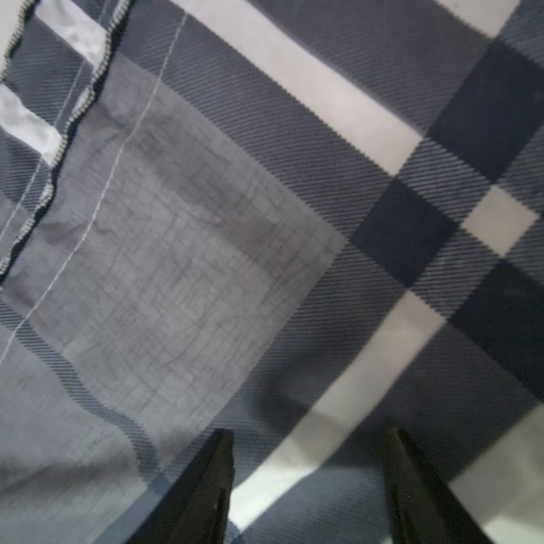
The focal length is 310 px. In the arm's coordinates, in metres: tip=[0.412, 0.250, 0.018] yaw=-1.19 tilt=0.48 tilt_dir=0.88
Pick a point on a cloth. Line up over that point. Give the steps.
Cloth: at (302, 223)
Where the gripper would land: (307, 436)
Gap right in the image: about -0.001 m
Gap up in the image: about 0.064 m
Image right, in the arm's axes = (cos(yaw), sin(yaw)) = (cos(-1.19), sin(-1.19)) = (0.372, -0.928)
Image up, in the arm's axes = (-sin(yaw), cos(yaw)) = (0.928, 0.372)
Move = gap right * image right + gap up * image up = -0.001 * (0.372, -0.928) + 0.064 * (0.928, 0.372) = (0.059, 0.025) m
Goal = tip + move = (0.412, 0.250) + (0.059, 0.025) = (0.471, 0.275) m
Length of the move = sqrt(0.059^2 + 0.025^2) = 0.064 m
Already lined up (within 0.02 m)? 0.064 >= 0.02, so no
